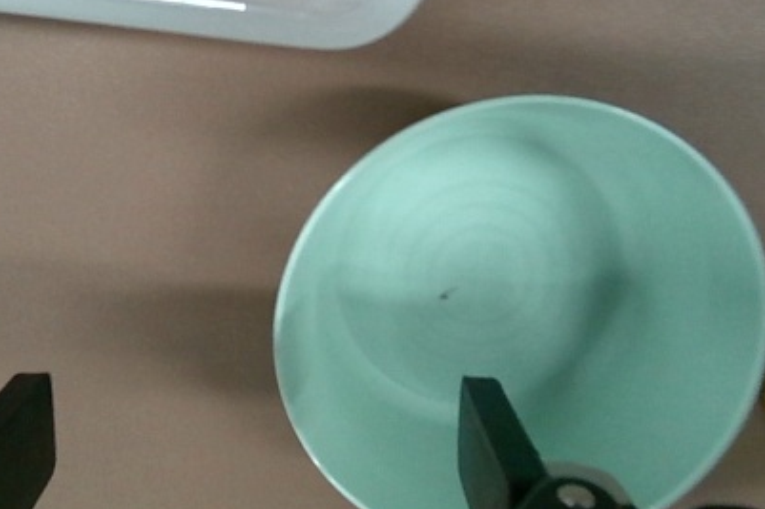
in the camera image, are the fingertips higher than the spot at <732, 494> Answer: Yes
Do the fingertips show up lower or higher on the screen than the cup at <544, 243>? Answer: Lower
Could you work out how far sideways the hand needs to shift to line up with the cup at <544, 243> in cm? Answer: 8.1cm to the right
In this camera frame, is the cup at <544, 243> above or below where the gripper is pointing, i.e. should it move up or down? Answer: Up
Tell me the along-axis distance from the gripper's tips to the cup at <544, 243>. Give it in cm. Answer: 5.5cm
